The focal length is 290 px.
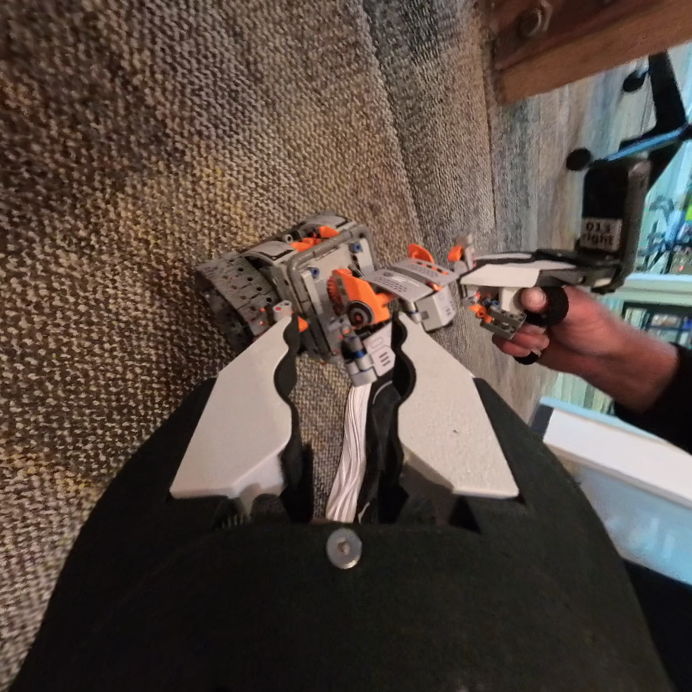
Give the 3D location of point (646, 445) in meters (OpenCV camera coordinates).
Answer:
(1.060, 0.351, 1.023)

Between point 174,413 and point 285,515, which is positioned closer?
point 285,515

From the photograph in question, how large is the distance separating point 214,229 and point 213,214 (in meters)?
0.01

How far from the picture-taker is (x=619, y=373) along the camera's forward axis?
29.6 centimetres

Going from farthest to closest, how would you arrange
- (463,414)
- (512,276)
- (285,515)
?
1. (512,276)
2. (463,414)
3. (285,515)

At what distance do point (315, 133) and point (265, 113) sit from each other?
0.06 meters

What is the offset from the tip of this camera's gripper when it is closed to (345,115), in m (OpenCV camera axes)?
(-0.001, -0.252, 0.185)

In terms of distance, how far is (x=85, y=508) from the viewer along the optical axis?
0.25 metres

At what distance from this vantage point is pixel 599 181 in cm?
26.9

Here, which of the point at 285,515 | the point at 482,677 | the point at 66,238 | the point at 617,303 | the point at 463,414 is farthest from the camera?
the point at 617,303

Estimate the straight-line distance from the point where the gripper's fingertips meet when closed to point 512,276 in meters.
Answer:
0.18

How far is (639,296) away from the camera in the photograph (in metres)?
1.59

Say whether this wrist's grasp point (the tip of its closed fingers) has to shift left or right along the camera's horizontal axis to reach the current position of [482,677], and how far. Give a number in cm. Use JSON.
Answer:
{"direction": "right", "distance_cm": 1.7}

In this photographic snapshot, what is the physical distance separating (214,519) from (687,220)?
492.4cm

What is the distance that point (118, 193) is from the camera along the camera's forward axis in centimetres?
22.2

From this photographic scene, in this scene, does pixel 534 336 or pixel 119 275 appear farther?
pixel 534 336

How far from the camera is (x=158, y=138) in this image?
23.0 cm

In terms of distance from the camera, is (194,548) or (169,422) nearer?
(194,548)

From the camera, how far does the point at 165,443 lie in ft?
0.23

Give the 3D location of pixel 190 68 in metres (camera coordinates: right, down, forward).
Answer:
(-0.125, -0.224, 0.234)

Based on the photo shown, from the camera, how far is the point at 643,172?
0.807 feet

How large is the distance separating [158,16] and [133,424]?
0.32 m

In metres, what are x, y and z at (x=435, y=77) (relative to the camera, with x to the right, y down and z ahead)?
(0.130, -0.388, 0.419)

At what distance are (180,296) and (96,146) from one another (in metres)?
0.12

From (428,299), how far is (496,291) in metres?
0.12

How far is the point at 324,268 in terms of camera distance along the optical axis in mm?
232

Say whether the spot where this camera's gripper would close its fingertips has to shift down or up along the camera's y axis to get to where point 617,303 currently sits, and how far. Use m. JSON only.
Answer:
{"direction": "up", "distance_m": 0.344}
